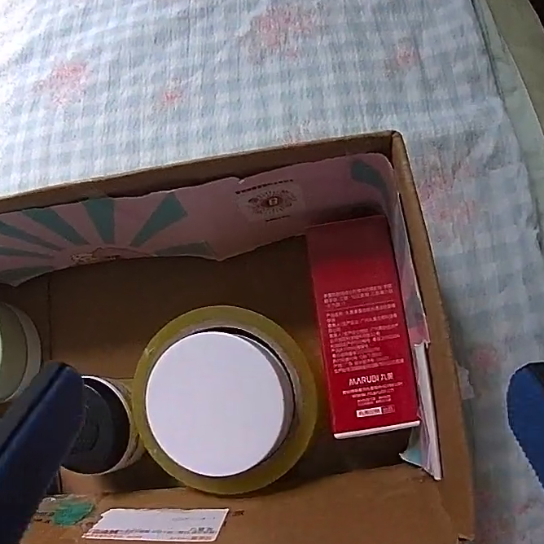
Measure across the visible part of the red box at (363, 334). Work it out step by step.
Physical size ≈ 10.5 cm
Endpoints: (347, 220), (377, 432)
Apparent size = √((377 − 347)² + (432 − 220)²) = 214 px
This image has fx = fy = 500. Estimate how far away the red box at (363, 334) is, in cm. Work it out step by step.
Distance from the camera = focal length × physical size ÷ apparent size = 500 × 10.5 ÷ 214 = 24.5 cm
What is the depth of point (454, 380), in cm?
16.6
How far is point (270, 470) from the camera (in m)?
0.21
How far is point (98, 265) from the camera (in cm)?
30.1
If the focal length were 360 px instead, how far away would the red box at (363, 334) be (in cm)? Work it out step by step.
Distance from the camera = focal length × physical size ÷ apparent size = 360 × 10.5 ÷ 214 = 17.7 cm
